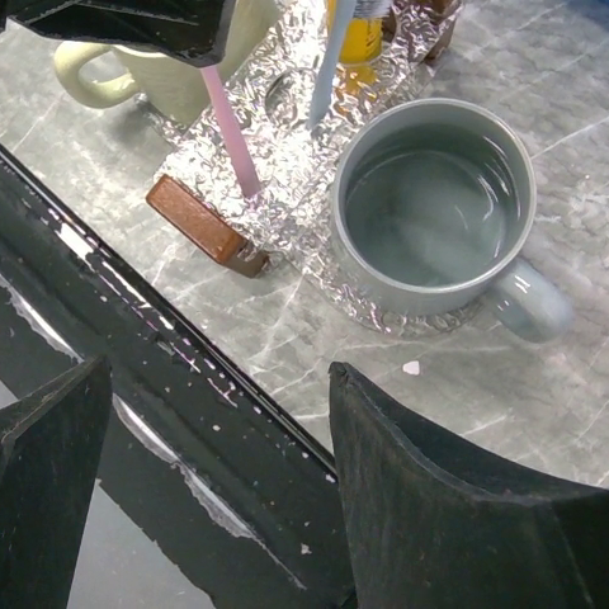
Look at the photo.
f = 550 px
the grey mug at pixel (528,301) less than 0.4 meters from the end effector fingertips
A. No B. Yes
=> B.
